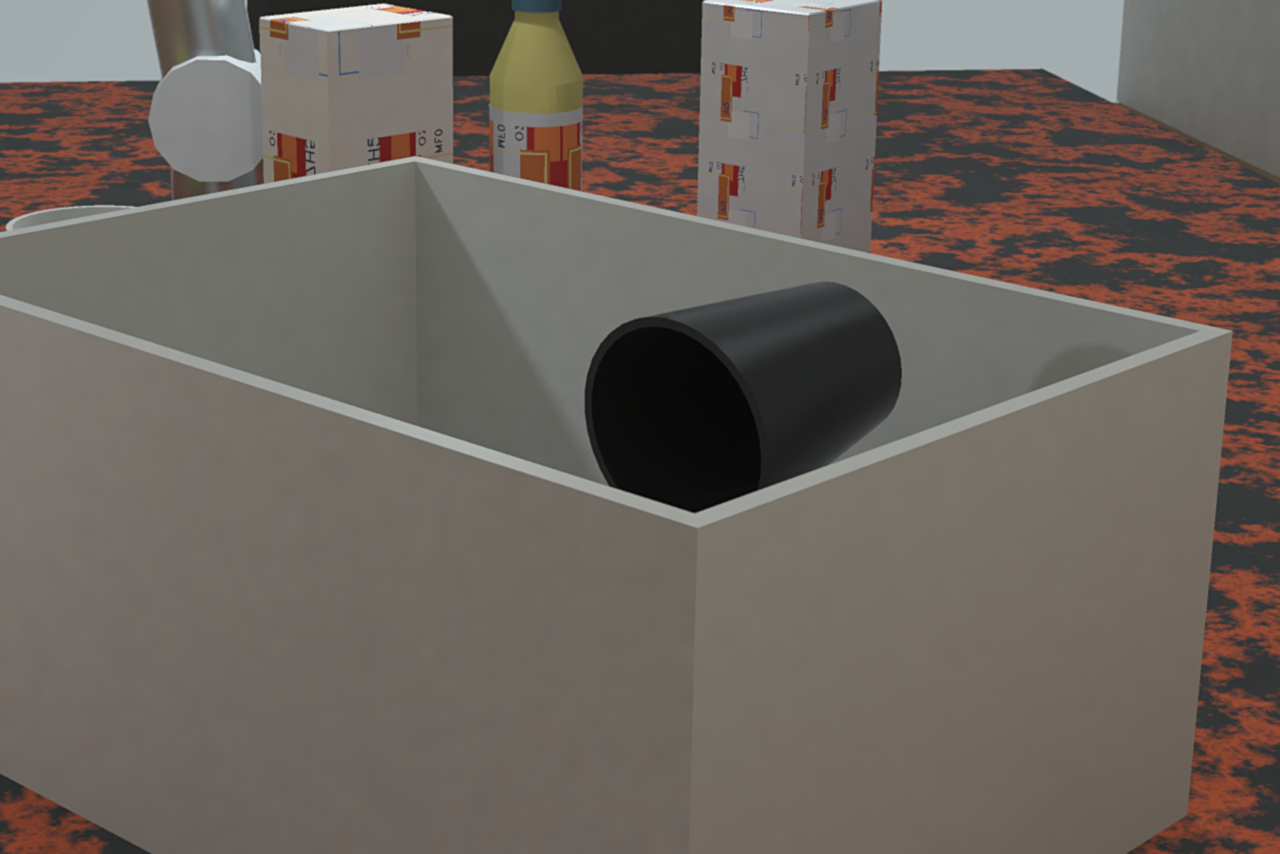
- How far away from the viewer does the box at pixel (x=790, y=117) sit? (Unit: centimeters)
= 133.1
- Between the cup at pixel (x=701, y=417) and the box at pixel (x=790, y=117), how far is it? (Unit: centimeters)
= 56.6
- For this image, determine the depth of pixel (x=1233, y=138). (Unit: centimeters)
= 537.6
